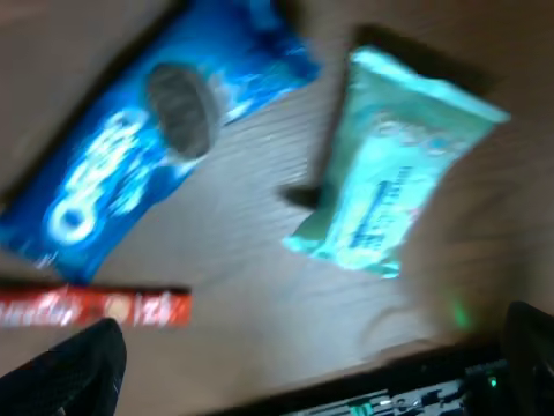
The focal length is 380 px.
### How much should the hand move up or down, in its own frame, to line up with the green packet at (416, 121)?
Up 3 centimeters.

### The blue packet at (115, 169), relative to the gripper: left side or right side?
Left.

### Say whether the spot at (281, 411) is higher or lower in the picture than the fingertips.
Lower.

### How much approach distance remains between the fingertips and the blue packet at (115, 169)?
Around 10 centimeters.

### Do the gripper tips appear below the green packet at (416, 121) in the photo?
Yes.

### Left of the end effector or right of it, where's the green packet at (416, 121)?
Right.

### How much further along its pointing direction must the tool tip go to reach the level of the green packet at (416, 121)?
Around 12 centimeters.

